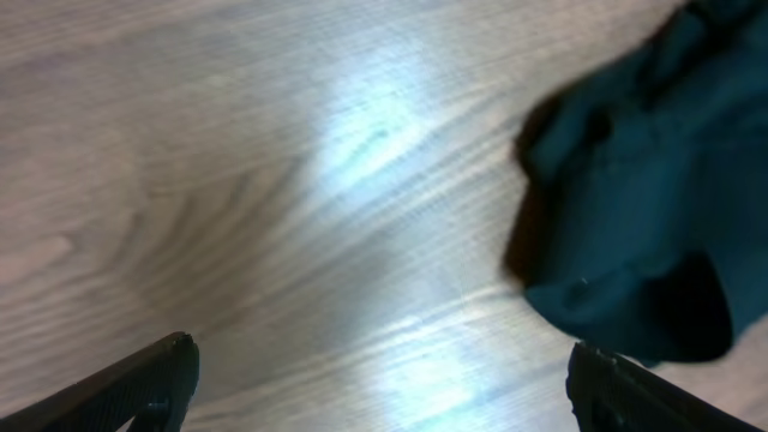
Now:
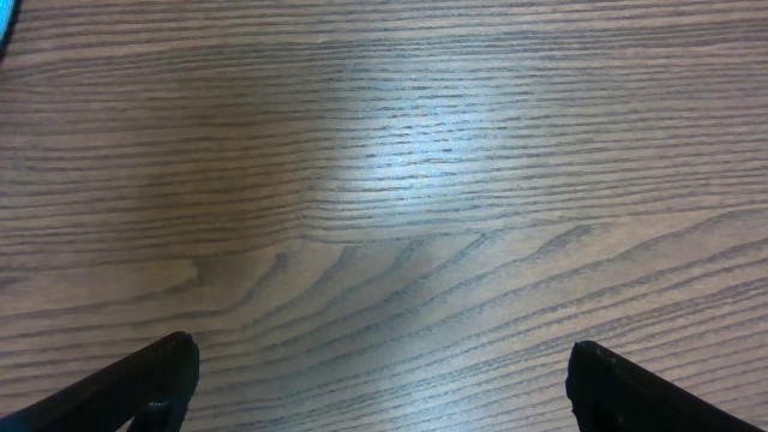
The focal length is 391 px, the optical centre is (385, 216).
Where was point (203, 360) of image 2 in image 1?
[99, 313]
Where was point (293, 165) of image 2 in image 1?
[123, 140]
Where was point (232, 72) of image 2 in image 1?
[47, 77]
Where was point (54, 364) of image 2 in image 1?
out of view
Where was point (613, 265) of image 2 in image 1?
[415, 158]
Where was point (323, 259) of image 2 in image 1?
[172, 209]
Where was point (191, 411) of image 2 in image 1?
[102, 357]
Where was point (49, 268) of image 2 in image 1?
out of view
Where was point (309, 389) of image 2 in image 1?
[193, 316]
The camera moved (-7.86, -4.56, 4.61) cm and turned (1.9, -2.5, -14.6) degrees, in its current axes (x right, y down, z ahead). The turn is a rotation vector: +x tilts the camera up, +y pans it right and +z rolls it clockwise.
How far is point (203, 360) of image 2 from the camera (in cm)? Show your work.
Same point in image 1: (99, 313)
Lens distortion: small
Without the rotation = (99, 313) rotated by (-1.9, 2.5, 14.6) degrees = (107, 252)
Disparity in y = 252 − 360 = -108 px
Pixels from centre = 252 − 216 = 36 px
Depth = (focal length × move down − pixels from centre × move ahead) ÷ disparity = (391 × (-4.56) − 36 × 4.61) ÷ (-108) = (-1782.96 − 165.96) ÷ (-108) = -1948.92 ÷ (-108) = 18.0 cm
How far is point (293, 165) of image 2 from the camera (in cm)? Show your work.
Same point in image 1: (123, 140)
Lens distortion: small
Without the rotation = (123, 140) rotated by (-1.9, 2.5, 14.6) degrees = (174, 96)
Disparity in x = 174 − 293 = -119 px
Pixels from centre = 174 − 385 = -211 px
Depth = (focal length × move right − pixels from centre × move ahead) ÷ disparity = (391 × (-7.86) − (-211) × 4.61) ÷ (-119) = (-3073.26 − (-972.71)) ÷ (-119) = -2100.55 ÷ (-119) = 17.7 cm
